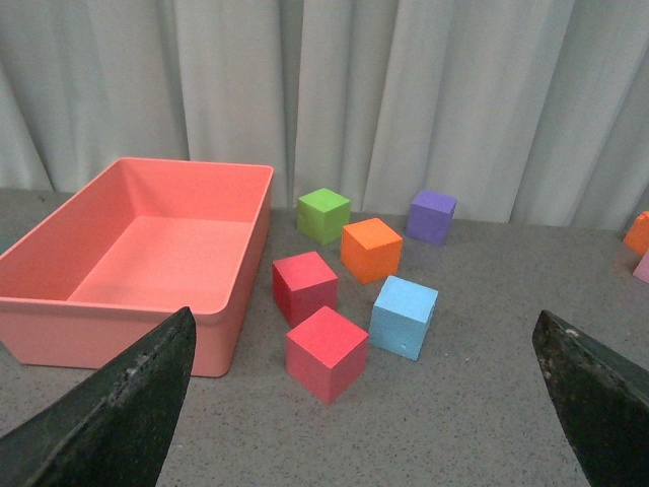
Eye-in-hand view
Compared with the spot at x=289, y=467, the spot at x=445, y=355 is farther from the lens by 12 cm.
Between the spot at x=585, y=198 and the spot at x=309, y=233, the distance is 49 cm.
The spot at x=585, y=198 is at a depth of 70 cm.
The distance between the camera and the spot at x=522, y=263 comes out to 63 cm.
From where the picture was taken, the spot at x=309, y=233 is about 65 cm away.
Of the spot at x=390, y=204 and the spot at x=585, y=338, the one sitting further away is the spot at x=390, y=204.
